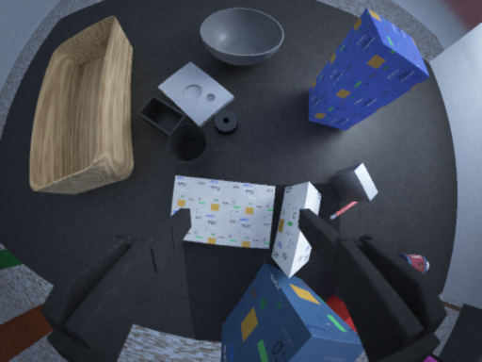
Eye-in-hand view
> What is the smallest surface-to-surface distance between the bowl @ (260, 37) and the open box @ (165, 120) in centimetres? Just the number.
12.9
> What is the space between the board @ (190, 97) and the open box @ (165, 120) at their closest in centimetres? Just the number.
0.6
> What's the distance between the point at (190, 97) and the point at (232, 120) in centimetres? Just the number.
10.3
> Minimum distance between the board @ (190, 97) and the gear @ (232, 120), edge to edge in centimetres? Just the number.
0.8
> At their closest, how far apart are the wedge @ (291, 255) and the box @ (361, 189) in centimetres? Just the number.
3.6
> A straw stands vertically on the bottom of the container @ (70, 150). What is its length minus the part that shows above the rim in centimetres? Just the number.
11.2
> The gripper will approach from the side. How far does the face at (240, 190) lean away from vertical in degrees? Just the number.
90
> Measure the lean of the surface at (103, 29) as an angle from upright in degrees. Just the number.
0
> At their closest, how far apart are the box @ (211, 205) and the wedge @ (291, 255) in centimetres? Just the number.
1.6
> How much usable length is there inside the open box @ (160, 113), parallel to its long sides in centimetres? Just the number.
7.6
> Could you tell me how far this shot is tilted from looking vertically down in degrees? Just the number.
7
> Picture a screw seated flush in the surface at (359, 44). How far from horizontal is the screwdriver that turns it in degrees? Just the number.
0
